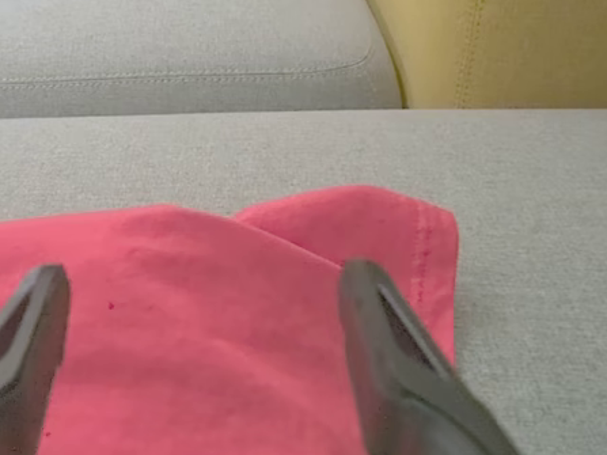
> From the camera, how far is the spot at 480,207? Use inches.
Roughly 14 inches
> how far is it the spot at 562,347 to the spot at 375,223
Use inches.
Roughly 3 inches
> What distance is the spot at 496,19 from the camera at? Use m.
Roughly 0.57 meters
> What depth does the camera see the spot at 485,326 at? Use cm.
Roughly 29 centimeters
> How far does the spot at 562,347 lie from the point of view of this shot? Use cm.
Roughly 28 centimeters
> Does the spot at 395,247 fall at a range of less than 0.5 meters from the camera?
Yep
